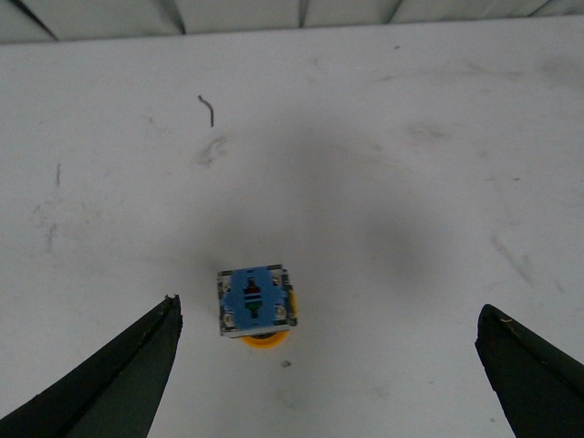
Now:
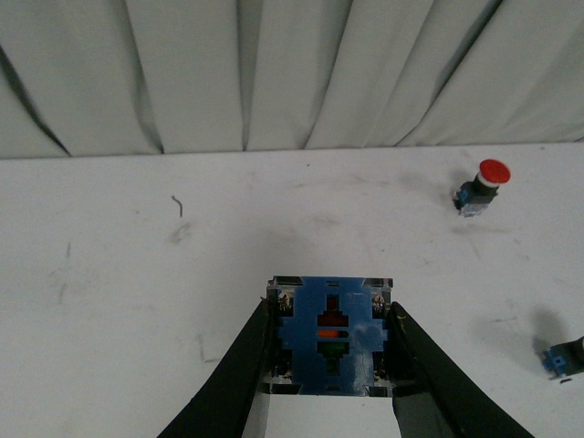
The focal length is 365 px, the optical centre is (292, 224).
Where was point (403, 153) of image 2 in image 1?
[546, 26]
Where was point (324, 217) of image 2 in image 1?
[424, 127]
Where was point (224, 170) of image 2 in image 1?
[272, 56]
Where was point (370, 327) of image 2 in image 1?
moved
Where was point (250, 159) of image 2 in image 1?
[311, 39]
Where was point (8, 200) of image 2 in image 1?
out of view
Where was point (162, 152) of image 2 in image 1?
[184, 32]
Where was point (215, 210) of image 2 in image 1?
[262, 116]
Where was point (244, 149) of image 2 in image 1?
[301, 24]
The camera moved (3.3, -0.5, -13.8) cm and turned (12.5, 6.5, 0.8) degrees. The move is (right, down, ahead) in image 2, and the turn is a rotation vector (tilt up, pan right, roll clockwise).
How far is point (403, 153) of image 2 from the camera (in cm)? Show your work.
Same point in image 1: (546, 26)
Lens distortion: small
Without the rotation = (546, 26) rotated by (-12.5, -6.5, -0.8) degrees = (469, 126)
Shift in x = 469 - 403 = 66 px
Pixels from centre = 469 - 292 = 177 px
Depth = (focal length × move right - pixels from centre × move ahead) / shift = (365 × 3.3 - 177 × (-13.8)) / 66 = (1204.5 - (-2442.6)) / 66 = 3647.1 / 66 = 55.3 cm
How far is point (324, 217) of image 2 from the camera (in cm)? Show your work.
Same point in image 1: (424, 127)
Lens distortion: small
Without the rotation = (424, 127) rotated by (-12.5, -6.5, -0.8) degrees = (375, 209)
Shift in x = 375 - 324 = 51 px
Pixels from centre = 375 - 292 = 83 px
Depth = (focal length × move right - pixels from centre × move ahead) / shift = (365 × 3.3 - 83 × (-13.8)) / 51 = (1204.5 - (-1145.4)) / 51 = 2349.9 / 51 = 46.1 cm
